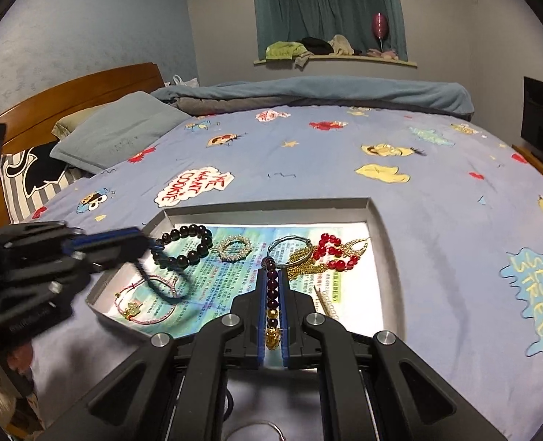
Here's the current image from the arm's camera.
measured depth of the surface at (425, 240) (cm):
22
the surface at (405, 222) depth (cm):
25
camera depth of the surface at (313, 126) (cm):
68
